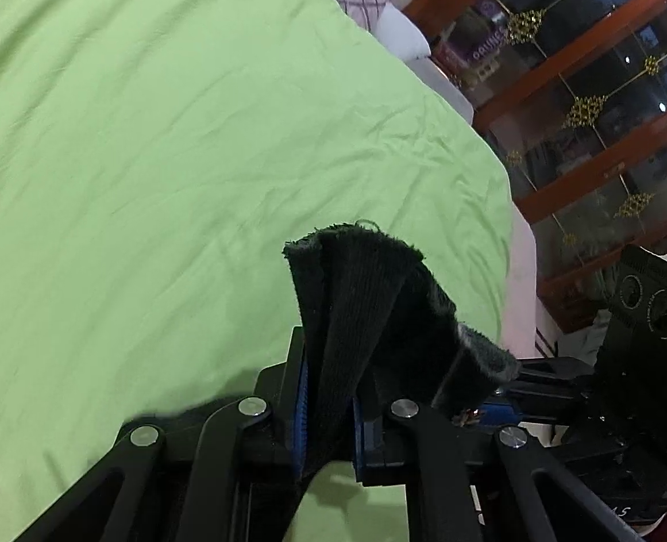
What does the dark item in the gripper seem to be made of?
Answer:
It seems to be made of fabric.
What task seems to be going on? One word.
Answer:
Folding
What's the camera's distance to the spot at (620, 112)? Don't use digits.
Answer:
One hundred forty-seven centimetres
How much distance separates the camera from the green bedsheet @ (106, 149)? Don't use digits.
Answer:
Twenty-one centimetres
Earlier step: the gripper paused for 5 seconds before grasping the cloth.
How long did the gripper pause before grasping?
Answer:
5 seconds
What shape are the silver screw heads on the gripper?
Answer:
Round
